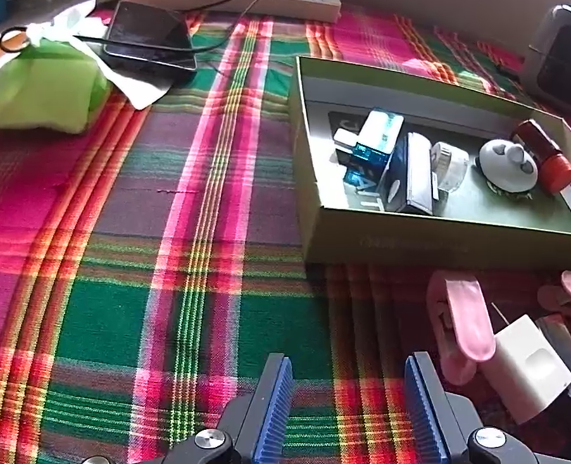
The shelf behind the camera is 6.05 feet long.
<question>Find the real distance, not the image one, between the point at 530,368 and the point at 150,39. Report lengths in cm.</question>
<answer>33.0</answer>
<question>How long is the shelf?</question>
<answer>6.05 feet</answer>
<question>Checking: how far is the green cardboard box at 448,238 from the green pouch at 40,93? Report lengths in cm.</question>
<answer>23.7</answer>
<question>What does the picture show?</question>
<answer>A gripper reaches over a colourful plaid cloth holding an open box of small items, with a dark phone-like device and other objects around it.</answer>
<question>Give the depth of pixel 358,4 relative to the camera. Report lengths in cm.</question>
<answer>51.1</answer>
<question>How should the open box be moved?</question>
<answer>Keep it level and upright so the loose items inside don't spill.</answer>
